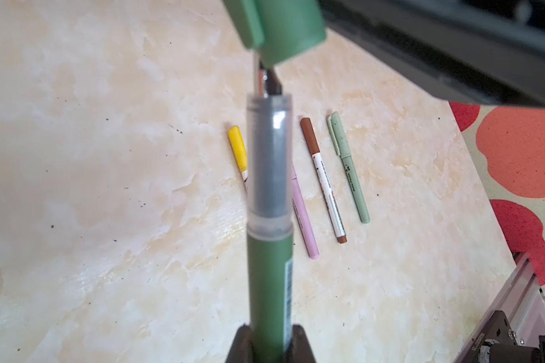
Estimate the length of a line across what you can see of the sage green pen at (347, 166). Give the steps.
Physical span ≈ 13.5 cm
Edges: (331, 115), (365, 223)
Apparent span = √((365 − 331)² + (223 − 115)²) = 113 px
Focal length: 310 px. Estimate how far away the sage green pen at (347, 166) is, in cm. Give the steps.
Distance = focal length × physical span ÷ apparent span = 310 × 13.5 ÷ 113 = 37.0 cm
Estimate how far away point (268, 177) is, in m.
0.07
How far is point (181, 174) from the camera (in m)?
0.27
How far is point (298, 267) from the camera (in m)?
0.31
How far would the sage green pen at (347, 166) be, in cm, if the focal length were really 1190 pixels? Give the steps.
Distance = focal length × physical span ÷ apparent span = 1190 × 13.5 ÷ 113 = 142.2 cm
